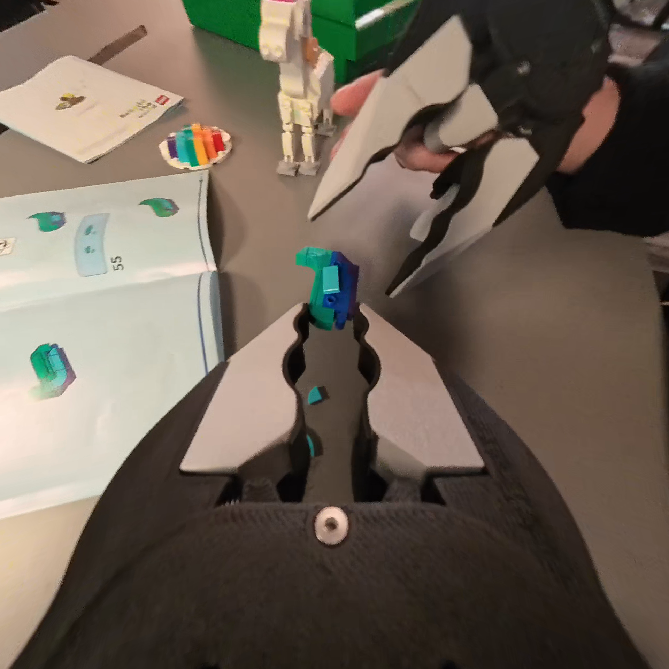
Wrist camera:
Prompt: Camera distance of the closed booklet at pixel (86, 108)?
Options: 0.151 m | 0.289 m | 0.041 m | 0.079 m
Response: 0.289 m

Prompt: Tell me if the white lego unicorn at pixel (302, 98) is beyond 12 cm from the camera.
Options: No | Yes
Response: Yes

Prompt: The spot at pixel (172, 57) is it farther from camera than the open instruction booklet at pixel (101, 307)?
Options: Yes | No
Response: Yes

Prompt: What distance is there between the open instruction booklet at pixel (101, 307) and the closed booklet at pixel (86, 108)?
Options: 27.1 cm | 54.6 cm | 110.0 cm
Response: 27.1 cm

